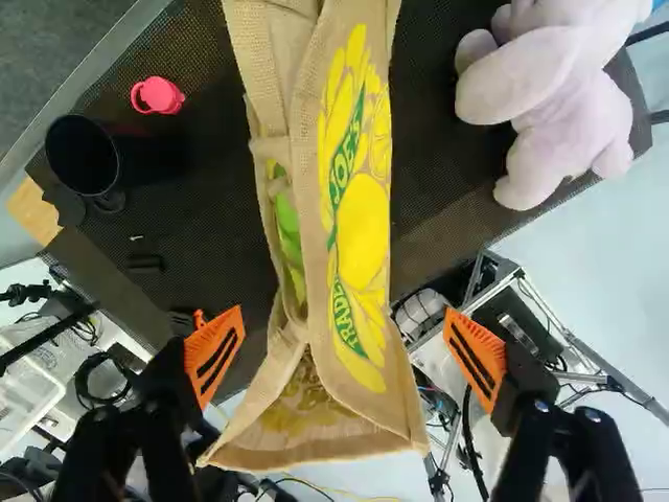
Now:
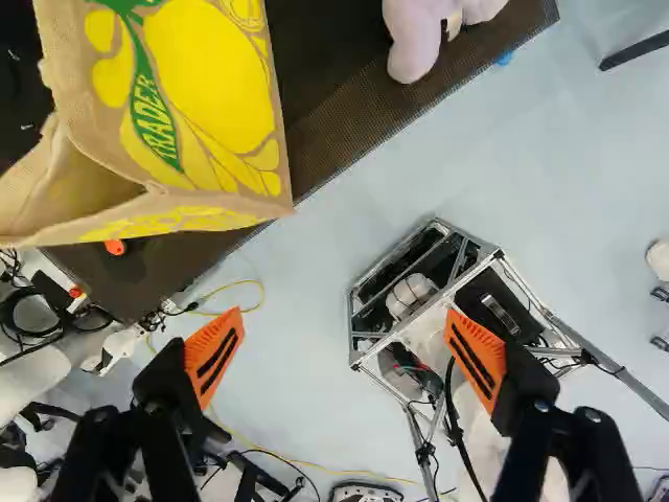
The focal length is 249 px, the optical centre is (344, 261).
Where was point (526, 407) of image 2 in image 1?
on the gripper
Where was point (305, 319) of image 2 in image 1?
hidden
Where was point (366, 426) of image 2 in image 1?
[398, 456]
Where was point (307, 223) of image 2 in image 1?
hidden
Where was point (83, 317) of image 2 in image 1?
hidden
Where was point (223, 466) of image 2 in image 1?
[254, 493]
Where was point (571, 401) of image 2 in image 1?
hidden
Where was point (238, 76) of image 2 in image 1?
[374, 223]
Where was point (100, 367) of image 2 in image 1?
hidden
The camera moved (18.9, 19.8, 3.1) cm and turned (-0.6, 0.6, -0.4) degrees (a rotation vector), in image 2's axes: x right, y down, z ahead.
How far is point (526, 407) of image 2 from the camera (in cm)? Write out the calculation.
In image 1: it moves with the camera, so can't triangulate
Estimated depth: about 10.5 cm
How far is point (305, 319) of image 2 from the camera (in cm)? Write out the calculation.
In image 1: hidden, so can't triangulate
Estimated depth: about 130.6 cm
